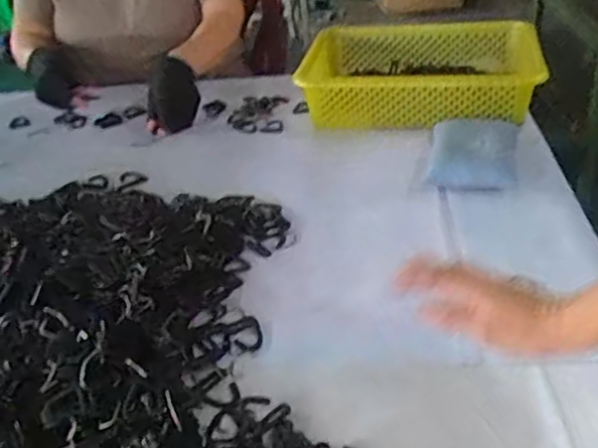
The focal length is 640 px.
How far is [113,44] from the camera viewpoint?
43.64 inches

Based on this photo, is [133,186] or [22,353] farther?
[133,186]

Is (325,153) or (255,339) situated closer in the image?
(255,339)

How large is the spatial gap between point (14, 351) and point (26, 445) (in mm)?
94

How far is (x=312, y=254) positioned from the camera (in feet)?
2.361

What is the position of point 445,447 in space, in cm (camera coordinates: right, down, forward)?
(11.3, 17.2, 49.6)

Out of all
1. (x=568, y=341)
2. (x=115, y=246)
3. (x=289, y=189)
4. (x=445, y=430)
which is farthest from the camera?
(x=289, y=189)

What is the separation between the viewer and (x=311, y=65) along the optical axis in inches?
39.86

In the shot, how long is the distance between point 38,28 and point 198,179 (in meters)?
0.522

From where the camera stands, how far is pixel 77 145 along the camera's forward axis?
1.004 m

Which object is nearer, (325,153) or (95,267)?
(95,267)

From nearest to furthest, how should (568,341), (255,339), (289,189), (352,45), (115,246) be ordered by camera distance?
(568,341) < (255,339) < (115,246) < (289,189) < (352,45)

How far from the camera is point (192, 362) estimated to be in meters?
0.581

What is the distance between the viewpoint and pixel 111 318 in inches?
23.58

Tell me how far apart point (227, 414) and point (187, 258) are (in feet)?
0.676

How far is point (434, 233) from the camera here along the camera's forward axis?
754mm

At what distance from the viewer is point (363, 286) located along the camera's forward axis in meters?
0.664

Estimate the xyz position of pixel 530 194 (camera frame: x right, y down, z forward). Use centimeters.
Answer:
(28.2, -3.6, 78.4)

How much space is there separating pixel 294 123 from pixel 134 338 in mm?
501

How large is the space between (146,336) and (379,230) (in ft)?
0.999

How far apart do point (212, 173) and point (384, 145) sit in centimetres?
24.8

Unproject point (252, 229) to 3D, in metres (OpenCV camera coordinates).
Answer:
(-0.055, 0.006, 0.750)

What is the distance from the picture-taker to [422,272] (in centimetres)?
54.0
